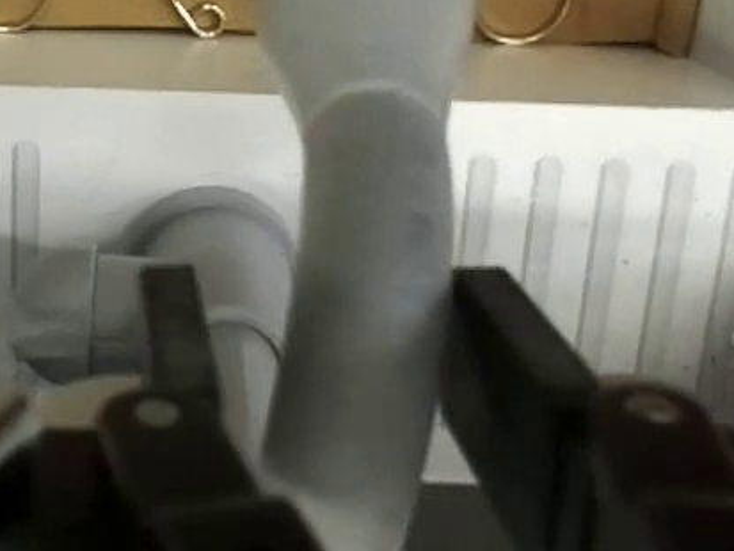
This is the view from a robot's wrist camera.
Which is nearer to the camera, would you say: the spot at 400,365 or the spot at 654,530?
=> The spot at 654,530
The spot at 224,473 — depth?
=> Approx. 4.6 in
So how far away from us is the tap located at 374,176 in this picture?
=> Approx. 7.2 in
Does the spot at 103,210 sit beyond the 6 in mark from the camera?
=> Yes
